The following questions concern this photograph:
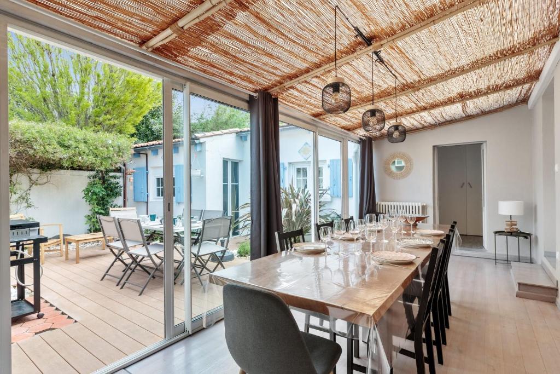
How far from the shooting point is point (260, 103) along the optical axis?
10.0 feet

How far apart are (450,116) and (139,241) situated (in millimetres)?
5664

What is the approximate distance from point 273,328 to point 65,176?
19.1ft

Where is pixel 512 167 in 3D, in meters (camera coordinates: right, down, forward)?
(4.26, -0.36, 5.25)

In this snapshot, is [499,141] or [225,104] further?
[499,141]

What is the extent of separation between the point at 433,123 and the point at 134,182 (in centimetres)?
642

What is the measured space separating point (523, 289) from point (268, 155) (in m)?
3.39

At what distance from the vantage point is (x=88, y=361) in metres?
2.14

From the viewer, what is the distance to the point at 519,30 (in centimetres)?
276

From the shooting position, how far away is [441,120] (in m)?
5.62

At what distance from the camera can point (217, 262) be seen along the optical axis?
10.3 ft

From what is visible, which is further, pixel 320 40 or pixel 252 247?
pixel 252 247

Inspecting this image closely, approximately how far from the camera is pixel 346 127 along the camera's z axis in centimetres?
531

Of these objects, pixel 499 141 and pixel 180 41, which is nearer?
pixel 180 41

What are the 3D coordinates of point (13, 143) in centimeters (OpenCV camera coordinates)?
(-409, -66, 439)

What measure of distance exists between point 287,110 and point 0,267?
312cm

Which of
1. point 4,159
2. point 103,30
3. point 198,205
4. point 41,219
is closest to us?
point 4,159

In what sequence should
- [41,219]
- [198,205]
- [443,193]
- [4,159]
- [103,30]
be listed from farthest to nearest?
[443,193], [41,219], [198,205], [103,30], [4,159]

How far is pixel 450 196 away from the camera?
7707 mm

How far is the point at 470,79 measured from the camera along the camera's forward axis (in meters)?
3.81

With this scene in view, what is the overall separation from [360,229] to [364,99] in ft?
7.47

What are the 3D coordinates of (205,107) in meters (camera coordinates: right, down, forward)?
(-0.73, -0.78, 2.81)

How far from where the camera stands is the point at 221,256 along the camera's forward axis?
321cm
